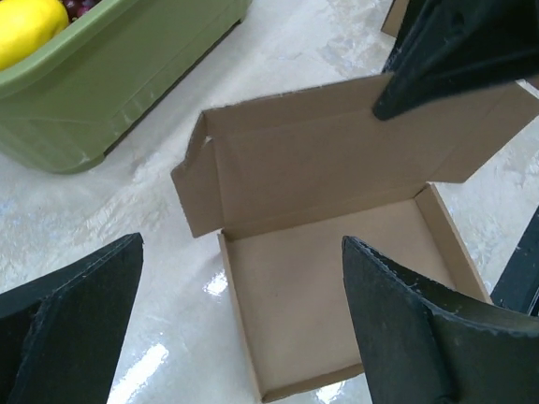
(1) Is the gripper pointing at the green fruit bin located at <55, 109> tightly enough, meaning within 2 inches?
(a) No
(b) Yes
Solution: (a) No
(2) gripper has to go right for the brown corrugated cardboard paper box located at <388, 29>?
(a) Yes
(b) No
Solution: (a) Yes
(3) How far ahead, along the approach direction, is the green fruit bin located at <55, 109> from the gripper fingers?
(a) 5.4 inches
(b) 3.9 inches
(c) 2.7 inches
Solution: (a) 5.4 inches
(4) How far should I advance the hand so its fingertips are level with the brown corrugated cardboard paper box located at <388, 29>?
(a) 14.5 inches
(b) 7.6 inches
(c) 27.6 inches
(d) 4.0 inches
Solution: (a) 14.5 inches
